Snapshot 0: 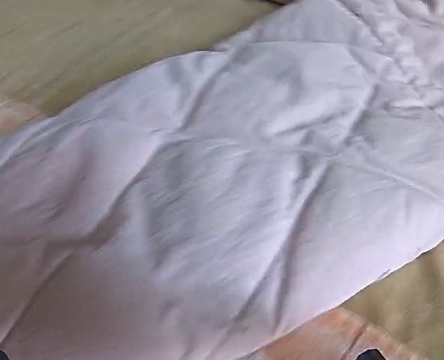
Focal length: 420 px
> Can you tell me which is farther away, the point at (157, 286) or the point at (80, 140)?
The point at (80, 140).
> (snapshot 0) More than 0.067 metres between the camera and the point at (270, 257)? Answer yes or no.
Yes.
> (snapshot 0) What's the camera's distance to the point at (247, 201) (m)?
0.155 metres.
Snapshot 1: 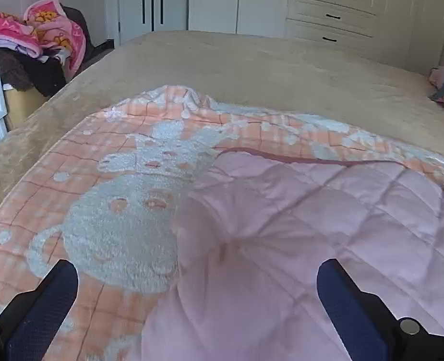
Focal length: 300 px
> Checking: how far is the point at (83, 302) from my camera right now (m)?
0.256 metres.
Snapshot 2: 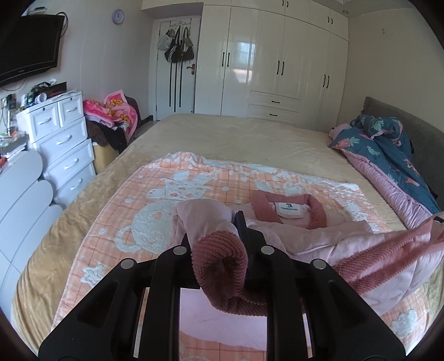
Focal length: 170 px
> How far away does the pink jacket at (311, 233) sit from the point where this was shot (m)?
0.241 metres.
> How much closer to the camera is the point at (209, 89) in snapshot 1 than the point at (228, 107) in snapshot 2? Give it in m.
1.665 metres.
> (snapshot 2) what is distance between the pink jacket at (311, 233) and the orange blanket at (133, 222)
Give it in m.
0.404 metres.
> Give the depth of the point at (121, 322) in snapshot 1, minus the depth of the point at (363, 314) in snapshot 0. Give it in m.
0.106 metres.
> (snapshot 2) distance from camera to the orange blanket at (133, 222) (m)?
0.390 metres.
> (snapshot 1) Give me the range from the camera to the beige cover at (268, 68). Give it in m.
0.942 metres.
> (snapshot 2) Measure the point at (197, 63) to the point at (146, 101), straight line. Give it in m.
1.289 metres.
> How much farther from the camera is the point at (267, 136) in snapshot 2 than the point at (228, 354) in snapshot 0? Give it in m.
1.011 metres.
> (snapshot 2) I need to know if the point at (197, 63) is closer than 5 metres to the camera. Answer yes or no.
Yes.
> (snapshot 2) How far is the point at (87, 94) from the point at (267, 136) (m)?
1.849 metres.
